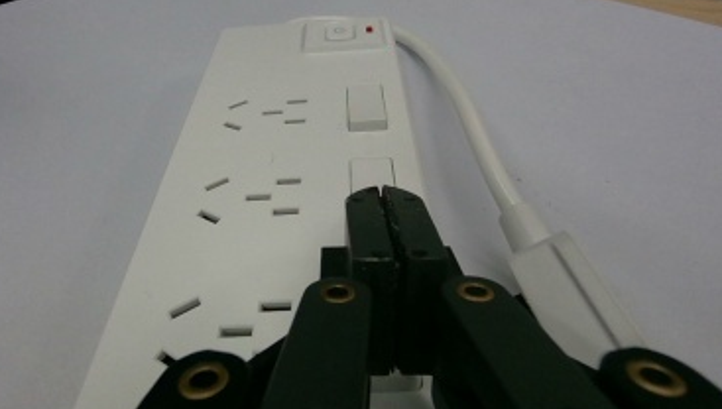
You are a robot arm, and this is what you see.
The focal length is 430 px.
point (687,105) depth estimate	193mm
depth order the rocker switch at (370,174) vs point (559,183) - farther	point (559,183)
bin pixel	can't see any bin
